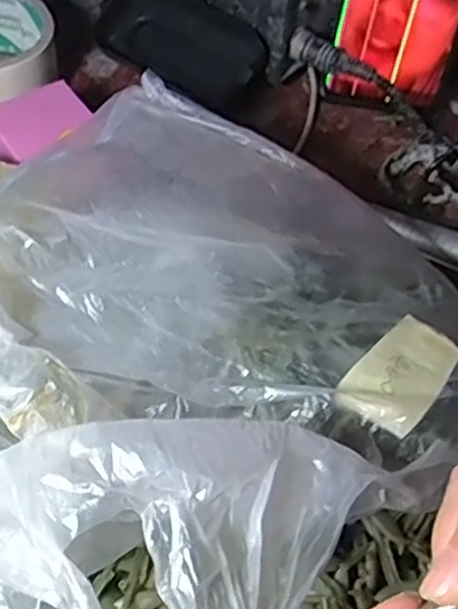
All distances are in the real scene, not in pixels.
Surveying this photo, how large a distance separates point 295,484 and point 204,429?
0.04 m

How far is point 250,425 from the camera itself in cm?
22.8

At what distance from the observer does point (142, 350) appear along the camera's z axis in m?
0.28

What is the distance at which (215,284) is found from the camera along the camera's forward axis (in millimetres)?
292

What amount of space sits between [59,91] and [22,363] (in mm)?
224

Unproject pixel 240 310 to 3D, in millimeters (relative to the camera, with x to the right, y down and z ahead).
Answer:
(4, 4, 289)

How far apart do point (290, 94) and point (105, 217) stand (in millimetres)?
254

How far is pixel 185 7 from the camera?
472 mm

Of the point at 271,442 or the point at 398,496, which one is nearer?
the point at 271,442

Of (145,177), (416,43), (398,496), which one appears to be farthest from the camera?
(416,43)

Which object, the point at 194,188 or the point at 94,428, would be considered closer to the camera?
the point at 94,428

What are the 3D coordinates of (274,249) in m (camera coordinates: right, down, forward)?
(0.018, -0.022, 0.300)

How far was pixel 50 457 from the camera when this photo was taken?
8.01 inches

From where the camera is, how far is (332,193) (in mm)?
340

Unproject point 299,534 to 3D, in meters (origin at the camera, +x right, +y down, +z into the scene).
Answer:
(0.023, 0.074, 0.219)

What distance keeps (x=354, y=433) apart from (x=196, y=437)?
0.08 m

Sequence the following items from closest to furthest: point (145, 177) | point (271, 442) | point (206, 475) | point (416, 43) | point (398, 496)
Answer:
point (206, 475) < point (271, 442) < point (398, 496) < point (145, 177) < point (416, 43)

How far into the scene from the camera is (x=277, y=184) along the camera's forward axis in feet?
1.06

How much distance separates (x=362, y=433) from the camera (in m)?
0.28

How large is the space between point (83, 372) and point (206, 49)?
0.931 ft

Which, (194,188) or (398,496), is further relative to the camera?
(194,188)

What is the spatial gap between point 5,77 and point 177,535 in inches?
12.49

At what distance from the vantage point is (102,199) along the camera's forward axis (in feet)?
0.89
